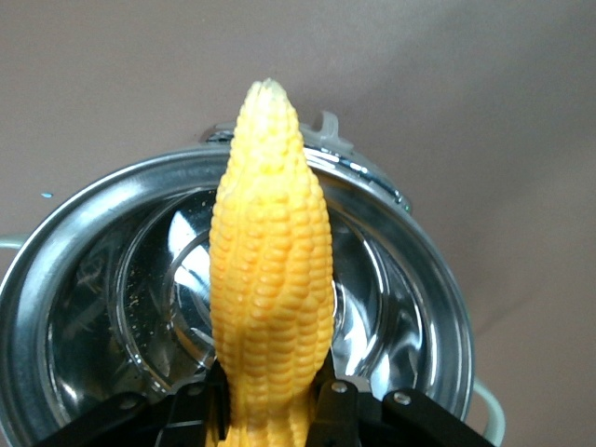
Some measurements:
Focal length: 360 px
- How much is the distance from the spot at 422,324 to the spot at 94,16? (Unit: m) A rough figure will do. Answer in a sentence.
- The spot at 422,324 and the spot at 94,16 are 0.29 metres apart.
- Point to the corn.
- 271,279
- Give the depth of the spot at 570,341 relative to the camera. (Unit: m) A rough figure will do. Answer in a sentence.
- The distance from the camera to the spot at 570,341 is 0.33 metres.
